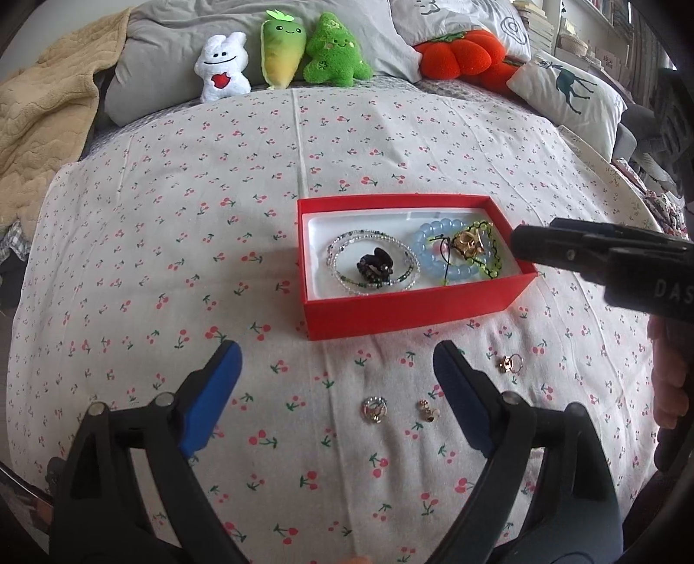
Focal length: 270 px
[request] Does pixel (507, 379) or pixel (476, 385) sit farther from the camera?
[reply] pixel (507, 379)
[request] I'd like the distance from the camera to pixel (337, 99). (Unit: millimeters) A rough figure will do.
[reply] about 370 millimeters
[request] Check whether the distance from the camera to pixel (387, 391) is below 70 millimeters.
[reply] no
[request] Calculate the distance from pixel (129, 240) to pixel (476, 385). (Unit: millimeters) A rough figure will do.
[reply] about 344 millimeters
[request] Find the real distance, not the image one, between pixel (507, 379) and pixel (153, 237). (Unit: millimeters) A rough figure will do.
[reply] about 368 millimeters
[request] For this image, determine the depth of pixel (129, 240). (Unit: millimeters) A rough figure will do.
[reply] about 245 millimeters
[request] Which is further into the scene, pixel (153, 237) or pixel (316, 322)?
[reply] pixel (153, 237)
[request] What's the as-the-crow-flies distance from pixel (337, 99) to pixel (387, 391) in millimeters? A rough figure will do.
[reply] about 417 millimeters
